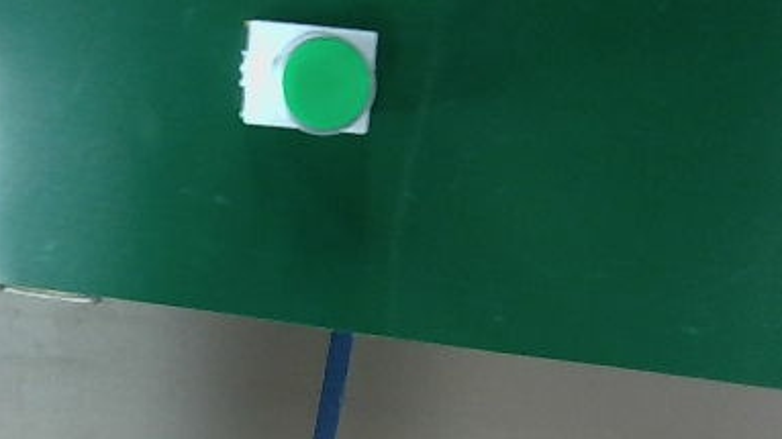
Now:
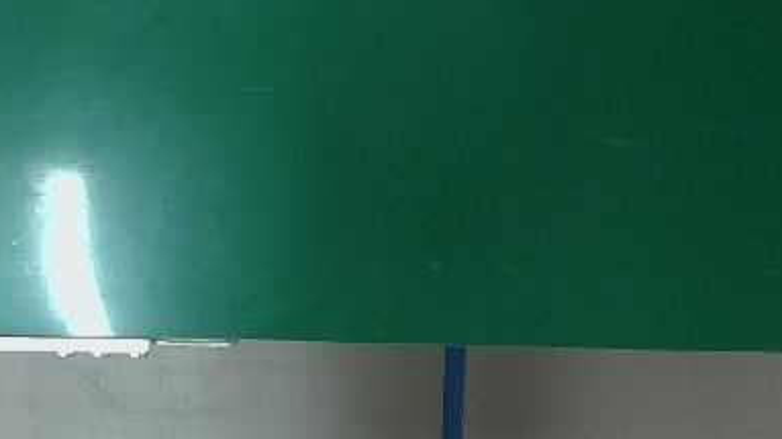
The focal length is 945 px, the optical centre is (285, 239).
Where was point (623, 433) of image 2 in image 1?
[508, 431]
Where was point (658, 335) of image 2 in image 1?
[564, 342]
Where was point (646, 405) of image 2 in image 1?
[535, 404]
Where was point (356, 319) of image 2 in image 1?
[238, 288]
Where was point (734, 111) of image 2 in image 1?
[683, 109]
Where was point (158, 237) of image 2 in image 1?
[18, 167]
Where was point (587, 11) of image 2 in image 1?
out of view
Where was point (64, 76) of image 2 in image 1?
out of view
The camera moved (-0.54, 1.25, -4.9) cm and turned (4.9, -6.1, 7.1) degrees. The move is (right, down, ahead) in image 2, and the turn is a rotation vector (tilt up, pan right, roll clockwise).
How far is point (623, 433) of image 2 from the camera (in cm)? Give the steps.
In image 1: (508, 431)
Lens distortion: small
With the camera's turn undone = (508, 431) rotated by (-4.9, 6.1, -7.1) degrees = (652, 487)
Parallax in y = 487 − 433 = 54 px
Pixels from centre = 487 − 239 = 248 px
Depth = (focal length × move down − pixels from centre × move ahead) / parallax = (945 × 1.25 − 248 × (-4.9)) / 54 = (1181.25 − (-1215.2)) / 54 = 2396.45 / 54 = 44.4 cm
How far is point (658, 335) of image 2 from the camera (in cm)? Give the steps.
In image 1: (564, 342)
Lens distortion: small
With the camera's turn undone = (564, 342) rotated by (-4.9, 6.1, -7.1) degrees = (698, 387)
Parallax in y = 387 − 335 = 52 px
Pixels from centre = 387 − 239 = 148 px
Depth = (focal length × move down − pixels from centre × move ahead) / parallax = (945 × 1.25 − 148 × (-4.9)) / 52 = (1181.25 − (-725.2)) / 52 = 1906.45 / 52 = 36.7 cm
